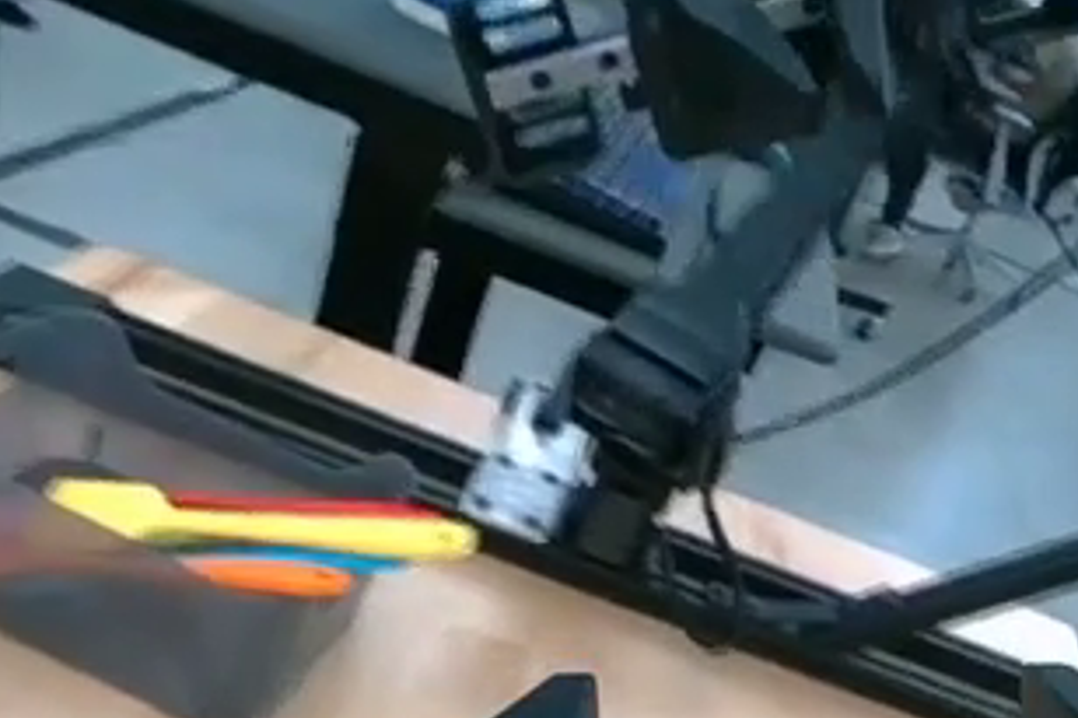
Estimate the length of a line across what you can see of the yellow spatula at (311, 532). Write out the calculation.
True span ≈ 16.8 cm
Edges: (49, 500), (473, 552)
Span in the image = √((473 - 49)² + (552 - 500)²) = 427 px
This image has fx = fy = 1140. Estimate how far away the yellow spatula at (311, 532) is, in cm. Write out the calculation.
Depth = focal length · true span / span in the image = 1140 · 16.8 / 427 = 44.9 cm
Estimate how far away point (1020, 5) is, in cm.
32.7
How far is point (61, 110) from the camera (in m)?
2.873
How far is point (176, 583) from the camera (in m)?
0.437
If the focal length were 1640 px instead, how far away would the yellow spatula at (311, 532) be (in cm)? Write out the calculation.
Depth = focal length · true span / span in the image = 1640 · 16.8 / 427 = 64.5 cm
